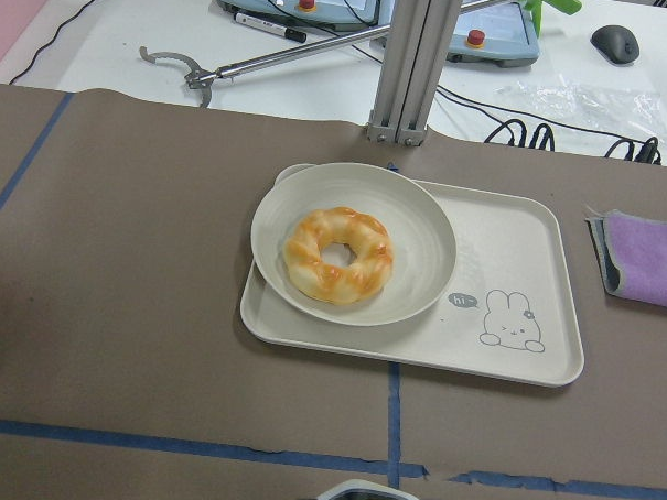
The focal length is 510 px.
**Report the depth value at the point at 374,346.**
About 44.9 cm

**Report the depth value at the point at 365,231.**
About 48.8 cm

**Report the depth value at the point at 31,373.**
About 40.8 cm

